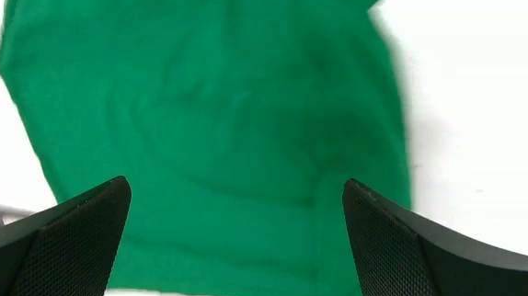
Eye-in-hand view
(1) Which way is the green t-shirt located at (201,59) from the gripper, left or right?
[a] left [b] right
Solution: a
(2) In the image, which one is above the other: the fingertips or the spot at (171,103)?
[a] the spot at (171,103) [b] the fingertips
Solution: a
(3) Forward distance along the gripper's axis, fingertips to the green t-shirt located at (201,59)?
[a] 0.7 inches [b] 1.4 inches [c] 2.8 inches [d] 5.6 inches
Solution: d
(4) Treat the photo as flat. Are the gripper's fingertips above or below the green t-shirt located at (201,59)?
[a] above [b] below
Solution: b
